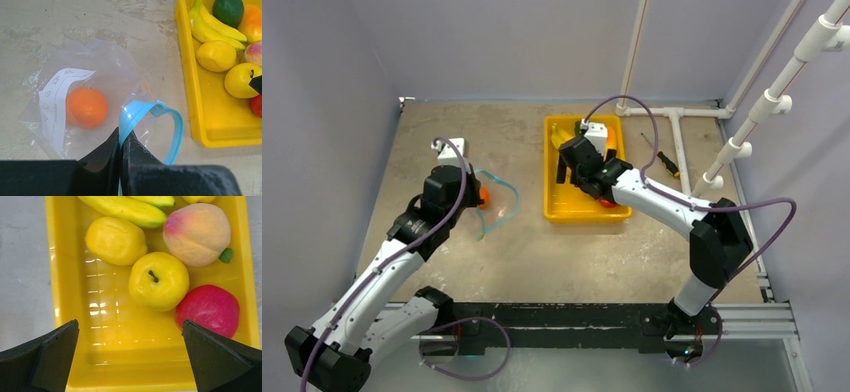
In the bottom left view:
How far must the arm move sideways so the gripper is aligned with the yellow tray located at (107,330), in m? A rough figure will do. Left by 0.04m
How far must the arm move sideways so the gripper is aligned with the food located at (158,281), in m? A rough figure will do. Right by 0.03m
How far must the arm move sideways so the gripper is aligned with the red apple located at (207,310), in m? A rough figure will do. Right by 0.08m
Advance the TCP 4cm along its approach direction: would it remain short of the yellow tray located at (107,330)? Yes
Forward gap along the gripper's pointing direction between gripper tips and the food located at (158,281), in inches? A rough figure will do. 3in
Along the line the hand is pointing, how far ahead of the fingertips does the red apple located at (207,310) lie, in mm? 40mm
